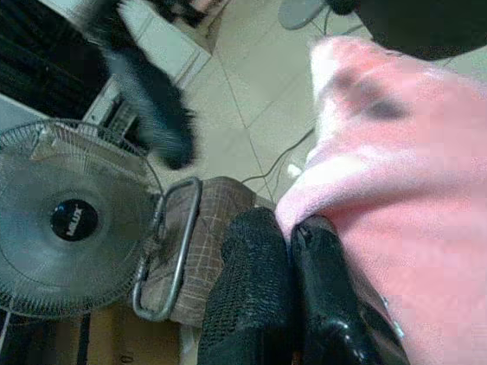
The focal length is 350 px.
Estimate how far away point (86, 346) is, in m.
1.022
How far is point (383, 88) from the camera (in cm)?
17.0
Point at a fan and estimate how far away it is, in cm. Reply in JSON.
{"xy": [66, 194], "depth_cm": 78.6}
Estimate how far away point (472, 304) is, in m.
0.092
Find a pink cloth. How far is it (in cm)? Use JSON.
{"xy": [416, 171], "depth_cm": 9.7}
